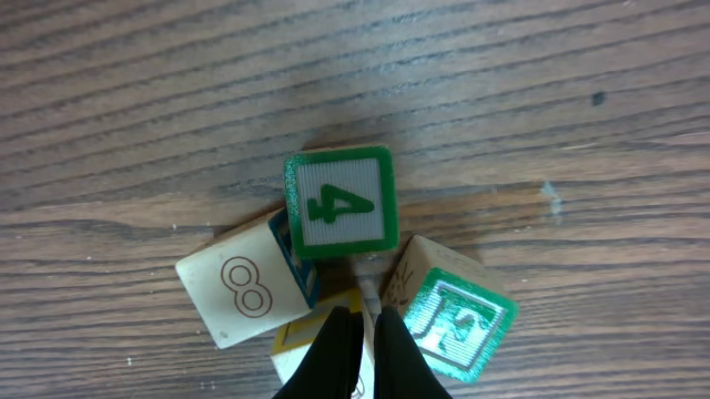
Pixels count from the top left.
Edge to edge, the green-framed picture cube at (341, 194) spans 0.029 metres.
